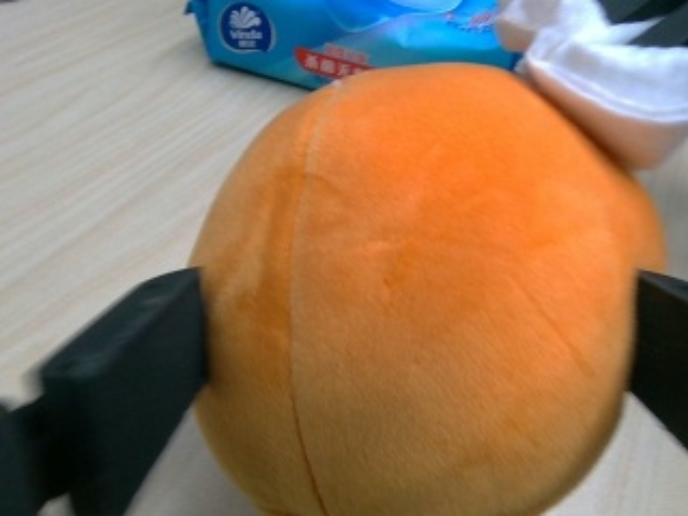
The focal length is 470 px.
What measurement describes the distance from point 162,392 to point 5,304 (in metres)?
0.15

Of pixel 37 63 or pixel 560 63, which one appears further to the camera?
pixel 37 63

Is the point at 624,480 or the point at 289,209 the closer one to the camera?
the point at 289,209

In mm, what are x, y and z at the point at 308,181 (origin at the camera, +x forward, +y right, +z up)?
(75, -6, 12)

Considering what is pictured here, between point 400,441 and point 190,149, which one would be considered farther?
point 190,149

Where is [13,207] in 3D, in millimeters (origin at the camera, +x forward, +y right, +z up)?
(211, -145, 22)

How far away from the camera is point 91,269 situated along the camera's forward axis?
7.59 inches

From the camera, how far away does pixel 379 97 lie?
3.14 inches

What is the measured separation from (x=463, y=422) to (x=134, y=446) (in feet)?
0.15

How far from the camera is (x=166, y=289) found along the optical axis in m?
0.08

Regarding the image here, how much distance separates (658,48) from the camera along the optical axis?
9.8 cm

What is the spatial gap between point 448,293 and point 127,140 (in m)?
0.23

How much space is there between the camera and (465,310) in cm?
6.9

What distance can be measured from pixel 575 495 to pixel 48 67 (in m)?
0.34

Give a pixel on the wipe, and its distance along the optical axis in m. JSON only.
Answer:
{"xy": [635, 82], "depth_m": 0.090}

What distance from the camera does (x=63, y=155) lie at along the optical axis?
235 millimetres

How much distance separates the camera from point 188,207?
0.721 ft

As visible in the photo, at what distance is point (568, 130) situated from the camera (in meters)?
0.08

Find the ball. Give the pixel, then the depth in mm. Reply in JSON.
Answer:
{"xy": [420, 291], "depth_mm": 70}
